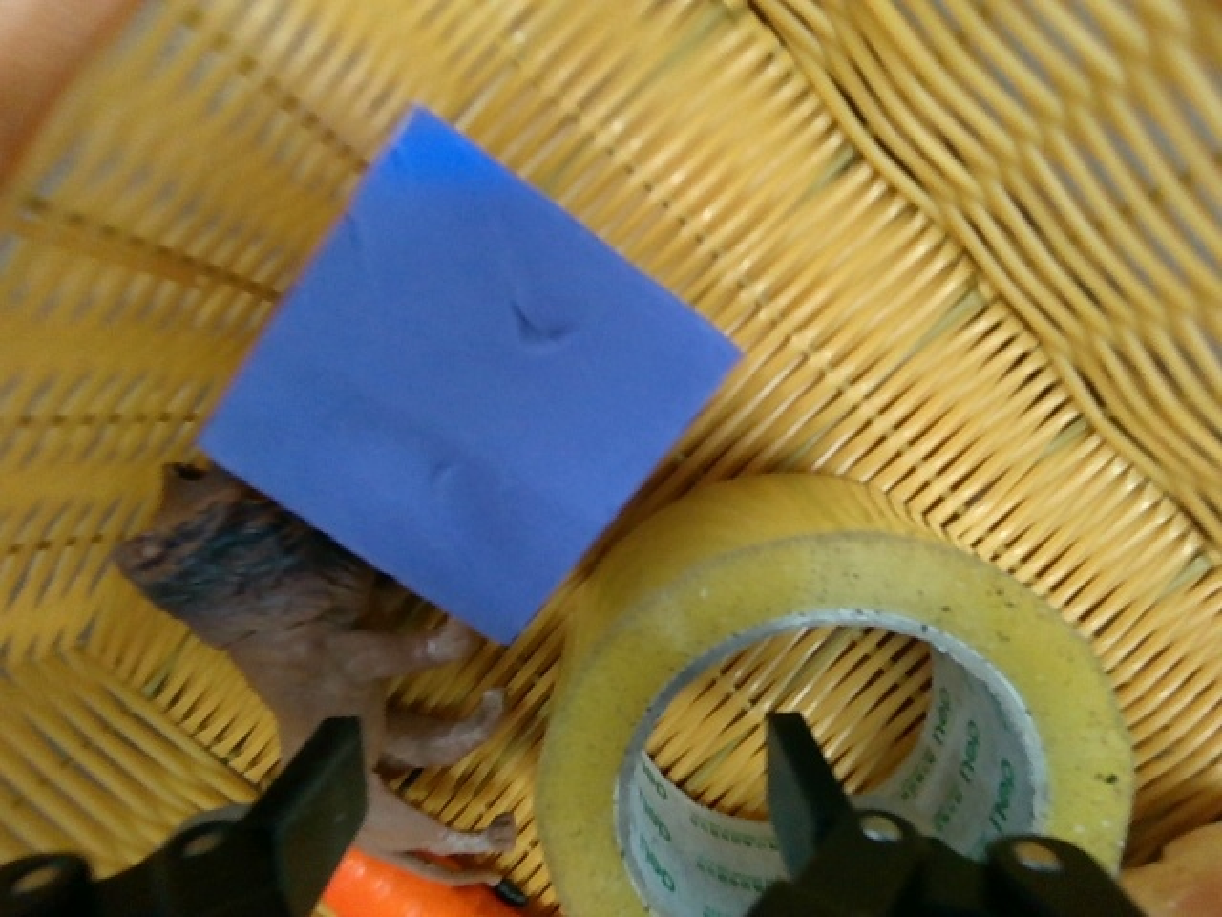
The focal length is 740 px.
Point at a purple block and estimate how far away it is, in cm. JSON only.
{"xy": [468, 371], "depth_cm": 10.3}
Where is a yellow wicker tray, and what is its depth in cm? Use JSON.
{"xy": [995, 232], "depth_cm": 14.1}
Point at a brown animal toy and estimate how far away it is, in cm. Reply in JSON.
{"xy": [308, 593], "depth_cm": 15.3}
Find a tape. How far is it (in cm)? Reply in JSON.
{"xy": [842, 593], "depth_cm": 12.3}
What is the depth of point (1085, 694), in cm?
12.6
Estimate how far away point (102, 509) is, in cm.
16.4
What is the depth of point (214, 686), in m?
0.186
